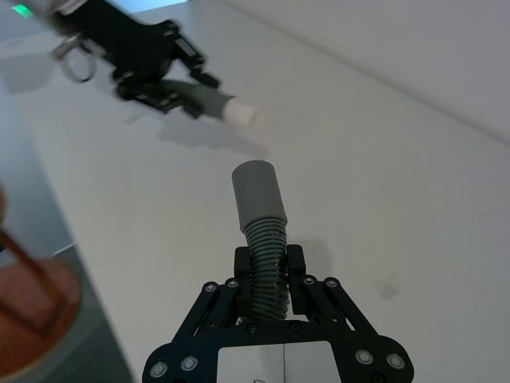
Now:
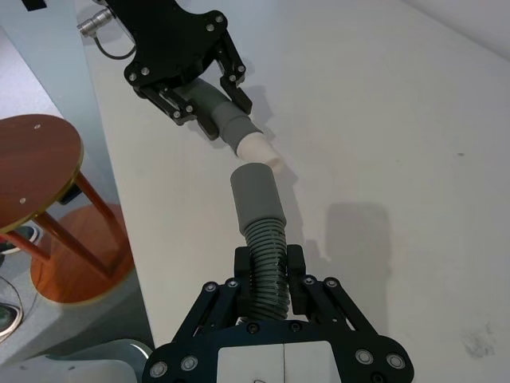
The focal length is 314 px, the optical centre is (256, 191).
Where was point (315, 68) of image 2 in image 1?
[238, 96]
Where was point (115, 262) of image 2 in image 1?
[50, 321]
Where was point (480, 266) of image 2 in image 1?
[385, 231]
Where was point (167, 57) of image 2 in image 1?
moved
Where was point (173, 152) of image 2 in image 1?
[117, 177]
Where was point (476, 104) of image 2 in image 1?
[367, 115]
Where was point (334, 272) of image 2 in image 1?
hidden
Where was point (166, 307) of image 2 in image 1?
[130, 309]
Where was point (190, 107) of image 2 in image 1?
moved
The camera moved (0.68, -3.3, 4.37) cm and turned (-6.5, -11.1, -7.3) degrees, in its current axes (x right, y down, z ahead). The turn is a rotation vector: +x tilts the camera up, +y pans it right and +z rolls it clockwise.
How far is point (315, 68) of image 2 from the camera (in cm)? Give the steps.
Match in image 1: (238, 96)
Lens distortion: small
Without the rotation = (238, 96) rotated by (6.5, 11.1, 7.3) degrees = (315, 57)
Disparity in y = 57 − 68 = -11 px
Pixels from centre = 57 − 191 = -134 px
Depth = (focal length × move down − pixels from centre × move ahead) / disparity = (314 × (-3.3) − (-134) × 4.37) / (-11) = (-1036.2 − (-585.58)) / (-11) = -450.62 / (-11) = 41.0 cm
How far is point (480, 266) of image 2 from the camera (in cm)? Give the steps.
Match in image 1: (385, 231)
Lens distortion: small
Without the rotation = (385, 231) rotated by (6.5, 11.1, 7.3) degrees = (456, 219)
Disparity in y = 219 − 266 = -47 px
Pixels from centre = 219 − 191 = 28 px
Depth = (focal length × move down − pixels from centre × move ahead) / disparity = (314 × (-3.3) − 28 × 4.37) / (-47) = (-1036.2 − 122.36) / (-47) = -1158.56 / (-47) = 24.7 cm
